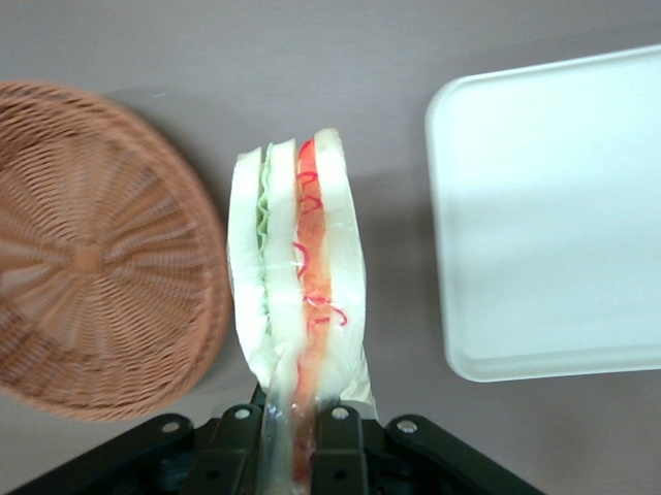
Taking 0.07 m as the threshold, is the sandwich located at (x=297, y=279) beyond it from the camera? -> yes
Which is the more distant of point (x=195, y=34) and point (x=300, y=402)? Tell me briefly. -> Between point (x=195, y=34) and point (x=300, y=402), the object deeper in the scene is point (x=195, y=34).
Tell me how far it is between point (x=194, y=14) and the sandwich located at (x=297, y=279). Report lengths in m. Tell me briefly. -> The sandwich located at (x=297, y=279) lies at a distance from point (x=194, y=14) of about 0.292 m.
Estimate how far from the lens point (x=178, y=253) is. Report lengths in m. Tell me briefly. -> In this image, the depth of point (x=178, y=253) is roughly 0.360 m.
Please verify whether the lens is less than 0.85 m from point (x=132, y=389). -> yes
